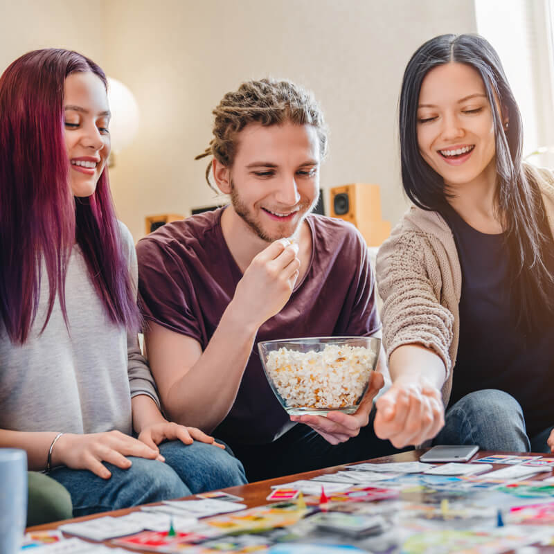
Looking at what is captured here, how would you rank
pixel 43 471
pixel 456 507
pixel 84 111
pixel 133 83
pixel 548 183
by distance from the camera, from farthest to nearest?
pixel 133 83 → pixel 548 183 → pixel 84 111 → pixel 43 471 → pixel 456 507

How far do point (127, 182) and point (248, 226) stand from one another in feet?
9.52

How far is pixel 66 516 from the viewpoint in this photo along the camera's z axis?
2.76 feet

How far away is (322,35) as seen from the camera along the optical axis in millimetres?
3227

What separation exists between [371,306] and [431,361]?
1.45 ft

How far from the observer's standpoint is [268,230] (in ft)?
4.83

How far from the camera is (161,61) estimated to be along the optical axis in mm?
4027

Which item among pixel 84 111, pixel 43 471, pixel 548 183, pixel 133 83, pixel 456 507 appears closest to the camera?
pixel 456 507

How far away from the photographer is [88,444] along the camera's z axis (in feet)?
3.39

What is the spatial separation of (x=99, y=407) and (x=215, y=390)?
0.21 m

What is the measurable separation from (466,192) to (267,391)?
1.99ft

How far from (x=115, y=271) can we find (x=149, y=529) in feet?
2.25

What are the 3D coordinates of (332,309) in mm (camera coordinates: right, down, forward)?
(123, 72, 1551)

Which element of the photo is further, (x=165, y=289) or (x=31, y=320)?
(x=165, y=289)

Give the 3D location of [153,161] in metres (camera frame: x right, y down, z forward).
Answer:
(-0.73, -0.68, 4.08)

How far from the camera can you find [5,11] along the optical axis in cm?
384

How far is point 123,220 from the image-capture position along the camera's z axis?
14.0 ft

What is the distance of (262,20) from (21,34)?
4.65 ft

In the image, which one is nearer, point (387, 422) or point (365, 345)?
point (387, 422)

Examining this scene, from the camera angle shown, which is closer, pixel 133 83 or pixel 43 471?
pixel 43 471

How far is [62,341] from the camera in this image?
47.1 inches

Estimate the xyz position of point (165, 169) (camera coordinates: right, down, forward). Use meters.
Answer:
(-0.64, -0.62, 4.00)

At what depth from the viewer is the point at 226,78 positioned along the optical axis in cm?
367
